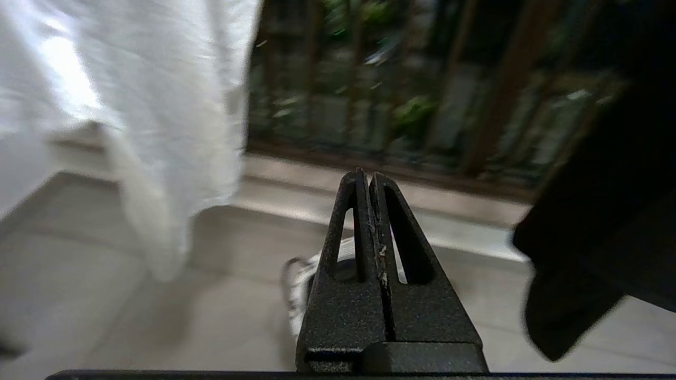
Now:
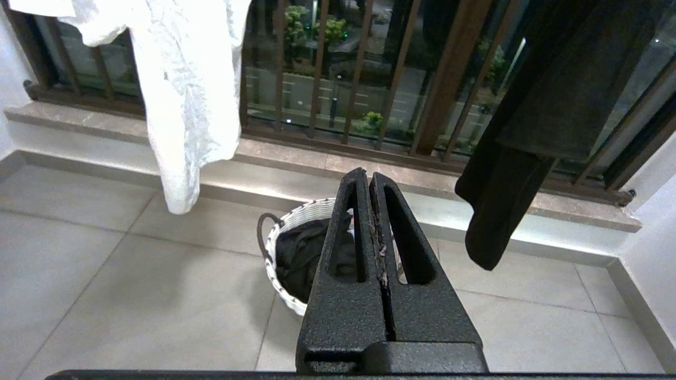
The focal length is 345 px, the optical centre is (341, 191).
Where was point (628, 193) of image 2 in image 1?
out of view
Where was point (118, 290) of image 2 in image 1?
[146, 321]
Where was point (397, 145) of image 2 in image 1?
[442, 167]
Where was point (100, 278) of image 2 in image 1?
[130, 307]
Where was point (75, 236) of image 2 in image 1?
[108, 261]
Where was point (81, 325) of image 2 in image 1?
[109, 359]
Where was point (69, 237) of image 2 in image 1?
[103, 262]
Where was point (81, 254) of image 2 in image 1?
[113, 280]
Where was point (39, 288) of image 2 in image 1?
[73, 317]
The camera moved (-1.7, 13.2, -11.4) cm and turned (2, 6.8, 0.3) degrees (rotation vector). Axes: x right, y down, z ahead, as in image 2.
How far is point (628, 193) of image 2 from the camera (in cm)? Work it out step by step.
Match in image 1: out of view, so can't triangulate
Depth by eye ≈ 128.0 cm
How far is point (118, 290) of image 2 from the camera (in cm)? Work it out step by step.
Match in image 1: (146, 321)
Lens distortion: small
Corrected for the turn = (146, 321) rotated by (-2, -6.8, -0.3) degrees = (85, 347)
Parallax in y = 347 - 290 = 57 px
Pixels from centre = 347 - 191 = 156 px
Depth = (focal length · move down - pixels from centre · move ahead) / parallax = (345 · 13.2 - 156 · (-11.4)) / 57 = (4554 - (-1778.4)) / 57 = 6332.4 / 57 = 111.1 cm
